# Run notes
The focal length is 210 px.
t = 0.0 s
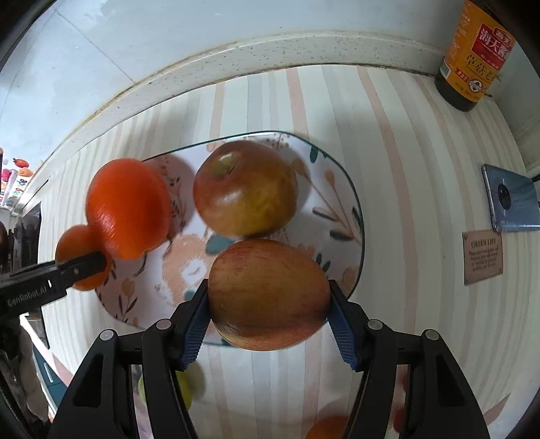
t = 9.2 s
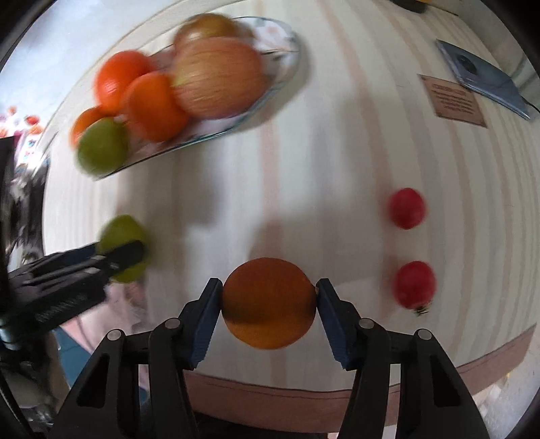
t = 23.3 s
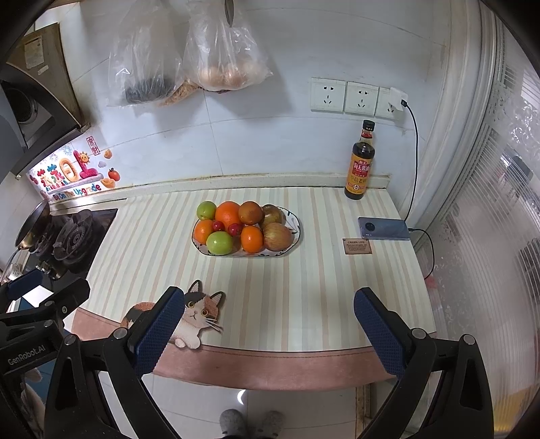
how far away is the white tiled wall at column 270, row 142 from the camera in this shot It's 53.6 cm away.
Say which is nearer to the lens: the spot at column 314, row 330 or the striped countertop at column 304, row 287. The spot at column 314, row 330, by the look of it.
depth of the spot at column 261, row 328 The depth is 38.4 cm.
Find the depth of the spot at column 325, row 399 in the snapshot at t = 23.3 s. 79.9 cm from the camera.
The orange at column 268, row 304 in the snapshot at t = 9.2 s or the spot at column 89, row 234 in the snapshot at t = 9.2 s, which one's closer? Pretty sure it's the orange at column 268, row 304 in the snapshot at t = 9.2 s.
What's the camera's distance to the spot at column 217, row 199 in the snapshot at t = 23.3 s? Looks like 62.9 cm.
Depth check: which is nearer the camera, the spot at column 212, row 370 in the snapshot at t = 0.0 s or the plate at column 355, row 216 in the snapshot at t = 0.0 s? The nearer one is the plate at column 355, row 216 in the snapshot at t = 0.0 s.
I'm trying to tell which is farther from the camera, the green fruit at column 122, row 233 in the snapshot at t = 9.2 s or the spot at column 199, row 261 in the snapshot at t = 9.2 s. It's the spot at column 199, row 261 in the snapshot at t = 9.2 s.
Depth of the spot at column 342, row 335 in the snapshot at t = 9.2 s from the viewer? It's 7.0 cm away.
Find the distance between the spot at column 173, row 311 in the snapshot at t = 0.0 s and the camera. The camera is 15.5 cm from the spot at column 173, row 311 in the snapshot at t = 0.0 s.
